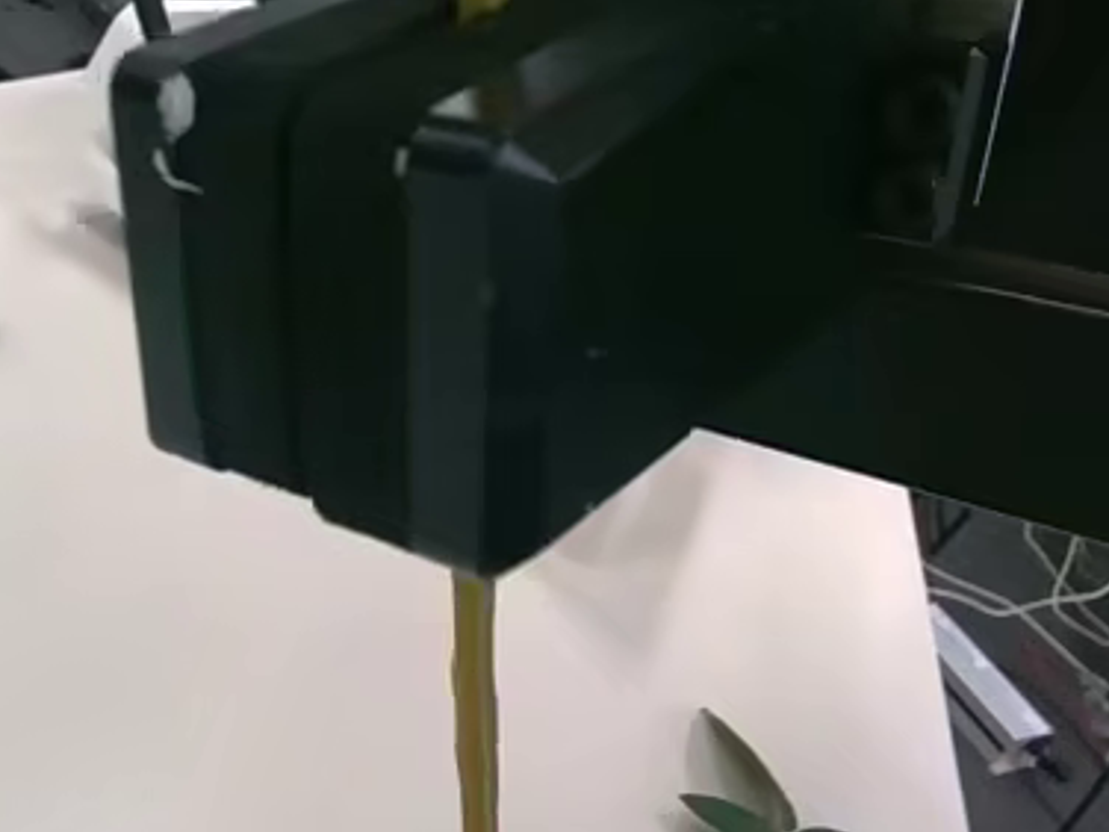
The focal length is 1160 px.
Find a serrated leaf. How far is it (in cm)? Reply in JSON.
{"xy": [753, 783], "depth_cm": 54.7}
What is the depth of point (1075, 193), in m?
0.087
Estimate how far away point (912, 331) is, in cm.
9.4
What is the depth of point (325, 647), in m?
0.476
